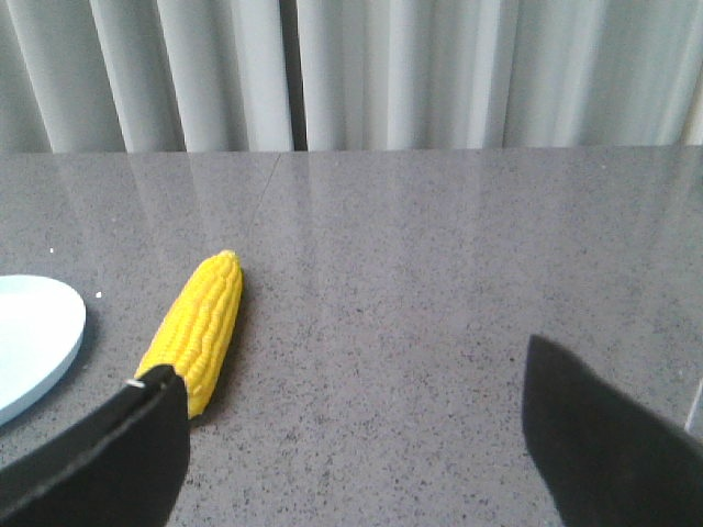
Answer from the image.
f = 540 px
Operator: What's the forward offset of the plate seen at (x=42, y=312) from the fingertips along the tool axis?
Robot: About 30.2 cm.
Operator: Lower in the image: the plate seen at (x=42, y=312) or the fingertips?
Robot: The fingertips.
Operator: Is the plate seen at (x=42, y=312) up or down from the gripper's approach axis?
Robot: Down.
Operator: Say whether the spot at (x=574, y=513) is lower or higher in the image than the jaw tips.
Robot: Lower.
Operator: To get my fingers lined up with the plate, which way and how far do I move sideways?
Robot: 25.6 cm left.
